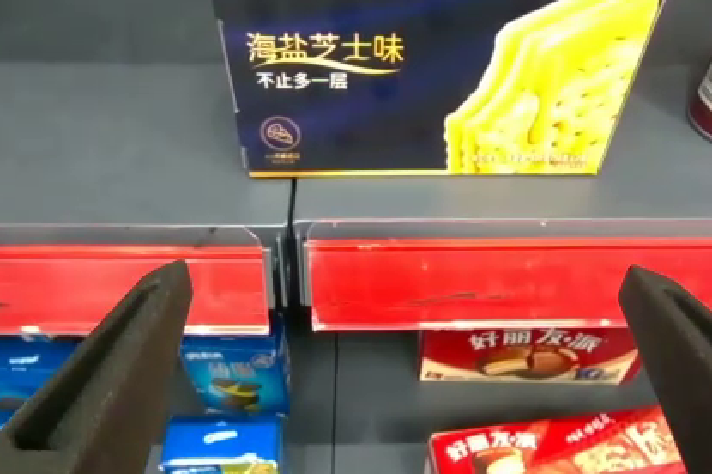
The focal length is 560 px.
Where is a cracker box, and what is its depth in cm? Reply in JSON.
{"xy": [397, 81], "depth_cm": 22.3}
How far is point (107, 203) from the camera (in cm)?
24.5
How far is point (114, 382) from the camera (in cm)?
8.9
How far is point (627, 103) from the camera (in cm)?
29.6
